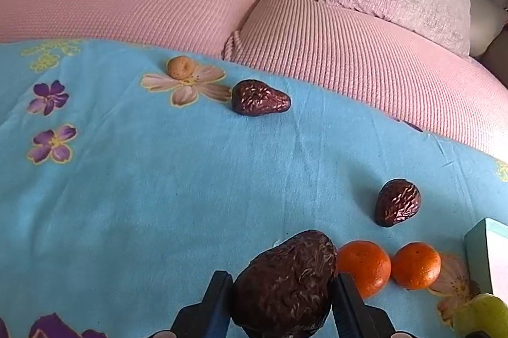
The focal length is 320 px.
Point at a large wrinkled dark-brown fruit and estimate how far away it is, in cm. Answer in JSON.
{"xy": [284, 288], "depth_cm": 10.3}
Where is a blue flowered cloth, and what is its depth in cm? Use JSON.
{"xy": [150, 194], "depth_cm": 19.8}
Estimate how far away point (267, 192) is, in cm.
22.8
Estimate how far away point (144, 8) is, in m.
0.378
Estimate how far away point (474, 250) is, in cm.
23.6
